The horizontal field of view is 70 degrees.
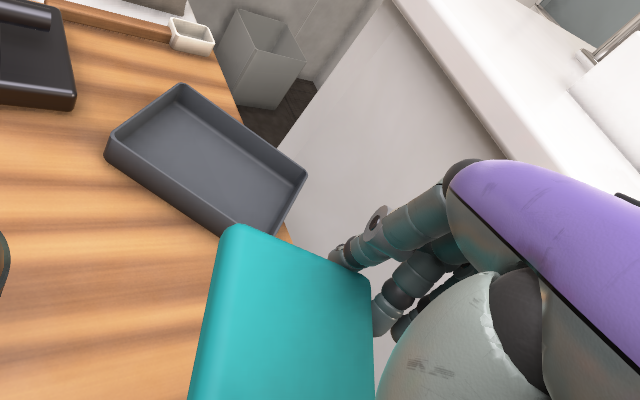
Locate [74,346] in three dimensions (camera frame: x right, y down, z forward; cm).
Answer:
(-15.6, 9.3, 28.9)

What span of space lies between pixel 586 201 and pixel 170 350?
0.302 meters

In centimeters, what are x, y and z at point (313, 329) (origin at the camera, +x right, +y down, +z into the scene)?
(-0.2, 4.6, 16.2)

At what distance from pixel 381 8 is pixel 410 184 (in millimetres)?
266

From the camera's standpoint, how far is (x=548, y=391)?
2.75 inches

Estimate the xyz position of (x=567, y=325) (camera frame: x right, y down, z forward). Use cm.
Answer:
(3.6, 1.8, 6.6)

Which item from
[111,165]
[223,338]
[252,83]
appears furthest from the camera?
[252,83]

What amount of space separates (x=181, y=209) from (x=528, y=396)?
0.353m

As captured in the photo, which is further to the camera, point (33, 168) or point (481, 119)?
point (481, 119)

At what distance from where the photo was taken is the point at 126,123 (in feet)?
1.257

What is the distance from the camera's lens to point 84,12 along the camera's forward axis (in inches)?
18.17

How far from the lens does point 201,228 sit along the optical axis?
1.305 ft

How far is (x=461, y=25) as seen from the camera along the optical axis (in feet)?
1.795

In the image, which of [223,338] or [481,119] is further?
[481,119]

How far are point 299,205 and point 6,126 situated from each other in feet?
1.685

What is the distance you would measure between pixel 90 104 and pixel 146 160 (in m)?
0.097

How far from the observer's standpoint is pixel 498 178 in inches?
4.10

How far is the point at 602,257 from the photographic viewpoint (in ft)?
0.222

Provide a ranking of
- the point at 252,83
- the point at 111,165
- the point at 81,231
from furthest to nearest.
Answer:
1. the point at 252,83
2. the point at 111,165
3. the point at 81,231

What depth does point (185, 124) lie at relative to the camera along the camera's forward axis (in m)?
0.461

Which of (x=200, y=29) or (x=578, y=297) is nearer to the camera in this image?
(x=578, y=297)

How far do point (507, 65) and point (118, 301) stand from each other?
0.494 meters

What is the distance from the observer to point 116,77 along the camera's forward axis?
17.79 inches
